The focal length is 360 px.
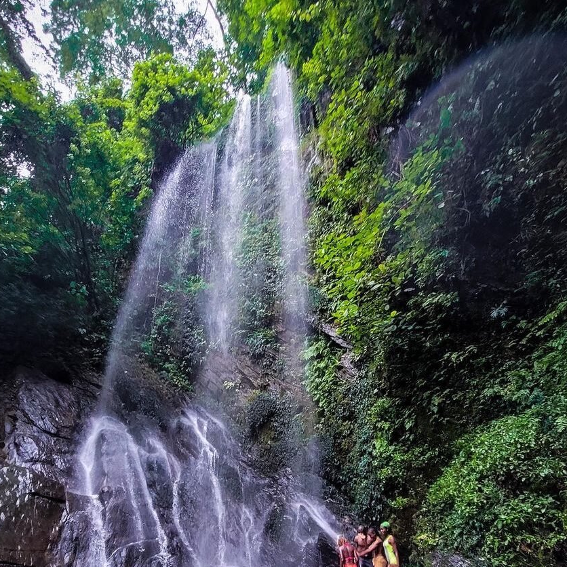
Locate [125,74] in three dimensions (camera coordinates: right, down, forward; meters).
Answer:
(-8.42, -10.98, 18.36)

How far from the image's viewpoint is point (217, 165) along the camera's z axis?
15.0 meters

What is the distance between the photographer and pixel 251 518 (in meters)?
7.94

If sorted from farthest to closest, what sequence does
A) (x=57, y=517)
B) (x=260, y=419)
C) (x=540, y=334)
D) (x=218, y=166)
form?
(x=218, y=166)
(x=260, y=419)
(x=57, y=517)
(x=540, y=334)

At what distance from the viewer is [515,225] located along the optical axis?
5525mm

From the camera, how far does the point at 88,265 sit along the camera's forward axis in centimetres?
1149

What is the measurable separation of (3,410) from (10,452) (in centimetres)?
125

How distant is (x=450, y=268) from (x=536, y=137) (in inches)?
81.9

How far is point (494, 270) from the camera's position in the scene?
224 inches

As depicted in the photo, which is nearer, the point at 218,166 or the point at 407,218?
the point at 407,218

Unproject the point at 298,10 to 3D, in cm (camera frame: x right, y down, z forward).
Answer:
(29, -633, 850)

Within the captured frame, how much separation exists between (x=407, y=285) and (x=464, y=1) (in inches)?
183

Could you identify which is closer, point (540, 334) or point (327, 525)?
point (540, 334)

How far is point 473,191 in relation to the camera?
19.3ft

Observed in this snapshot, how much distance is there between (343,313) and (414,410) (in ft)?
7.26

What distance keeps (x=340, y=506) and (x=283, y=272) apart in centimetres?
604

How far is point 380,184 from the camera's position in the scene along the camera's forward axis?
7.38 m

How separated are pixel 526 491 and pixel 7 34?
16111 mm

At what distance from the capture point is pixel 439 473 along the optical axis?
5515 mm

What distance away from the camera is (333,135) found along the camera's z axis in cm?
863

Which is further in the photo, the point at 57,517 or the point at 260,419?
the point at 260,419

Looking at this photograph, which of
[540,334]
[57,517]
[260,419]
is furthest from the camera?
[260,419]

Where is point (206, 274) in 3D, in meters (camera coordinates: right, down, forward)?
(-2.99, -0.33, 13.45)
